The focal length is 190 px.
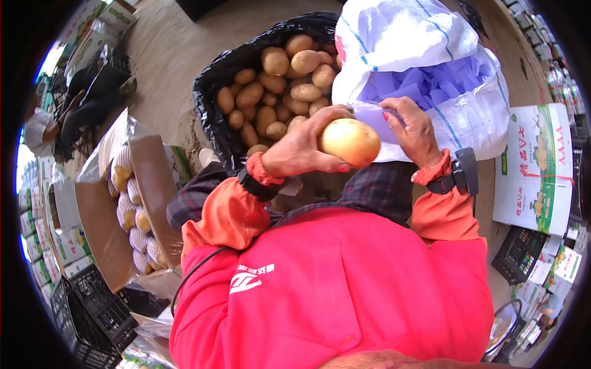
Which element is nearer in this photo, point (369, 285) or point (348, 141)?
point (369, 285)

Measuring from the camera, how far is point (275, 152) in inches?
9.48

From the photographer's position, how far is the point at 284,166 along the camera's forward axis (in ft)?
0.781

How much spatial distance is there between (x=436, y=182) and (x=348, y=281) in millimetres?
192

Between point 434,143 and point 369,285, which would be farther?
point 434,143

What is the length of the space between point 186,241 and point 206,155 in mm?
587

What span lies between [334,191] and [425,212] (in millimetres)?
463

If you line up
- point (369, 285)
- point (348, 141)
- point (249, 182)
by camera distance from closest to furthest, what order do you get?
point (369, 285) < point (348, 141) < point (249, 182)

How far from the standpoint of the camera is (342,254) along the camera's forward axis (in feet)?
0.670

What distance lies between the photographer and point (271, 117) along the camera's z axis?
61.1cm

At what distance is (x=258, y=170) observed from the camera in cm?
23.8

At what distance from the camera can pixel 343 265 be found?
191 millimetres

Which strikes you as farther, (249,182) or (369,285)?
(249,182)

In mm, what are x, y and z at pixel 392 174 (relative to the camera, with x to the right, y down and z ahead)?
(196, -23, 405)

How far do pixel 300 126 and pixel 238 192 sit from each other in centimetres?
12.0

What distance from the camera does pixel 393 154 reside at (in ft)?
1.237

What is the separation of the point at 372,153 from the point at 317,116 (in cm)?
8.4

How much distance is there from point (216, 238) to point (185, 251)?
6.5 cm

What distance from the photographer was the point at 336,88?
11.76 inches

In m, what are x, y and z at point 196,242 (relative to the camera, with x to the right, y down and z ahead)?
(-0.162, 0.086, 0.236)

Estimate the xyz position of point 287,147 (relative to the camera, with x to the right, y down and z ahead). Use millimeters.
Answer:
(-24, -46, 235)

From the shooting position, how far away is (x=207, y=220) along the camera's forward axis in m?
0.246

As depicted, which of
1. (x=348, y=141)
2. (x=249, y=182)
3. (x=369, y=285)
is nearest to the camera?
(x=369, y=285)
